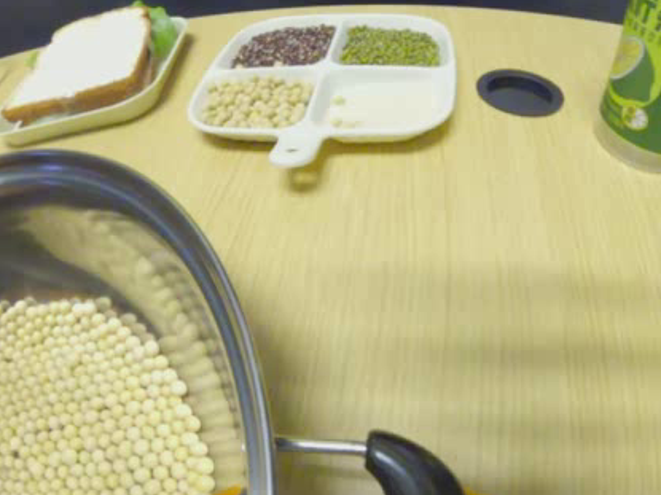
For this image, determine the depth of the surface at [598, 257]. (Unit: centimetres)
The surface at [598, 257] sits about 21.4cm away.
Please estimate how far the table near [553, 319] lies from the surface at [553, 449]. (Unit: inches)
Roughly 2.5in.
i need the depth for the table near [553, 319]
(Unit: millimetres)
I'd estimate 197mm.
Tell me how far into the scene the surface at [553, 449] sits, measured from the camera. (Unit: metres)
Depth: 0.161m.
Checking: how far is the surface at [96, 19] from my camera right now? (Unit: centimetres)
I'd estimate 37.7cm.
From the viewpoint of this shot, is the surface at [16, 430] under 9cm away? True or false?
false
